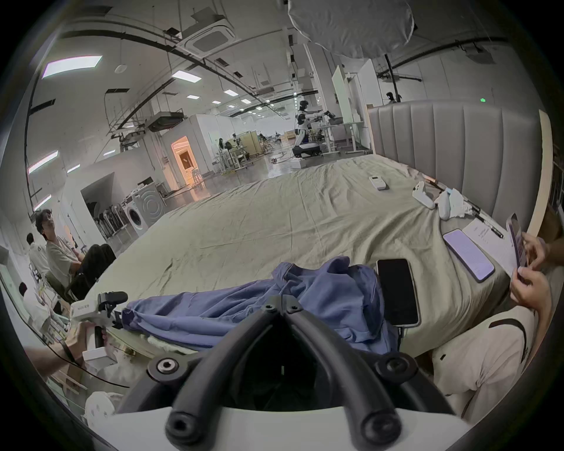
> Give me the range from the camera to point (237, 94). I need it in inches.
221.9 inches
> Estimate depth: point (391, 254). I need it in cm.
31.9 centimetres
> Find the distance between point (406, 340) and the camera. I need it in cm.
16.6 centimetres
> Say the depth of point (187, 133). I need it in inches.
228.5 inches
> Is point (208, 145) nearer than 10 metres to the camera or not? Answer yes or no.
Yes
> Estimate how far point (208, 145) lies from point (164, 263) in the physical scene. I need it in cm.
710.1 centimetres
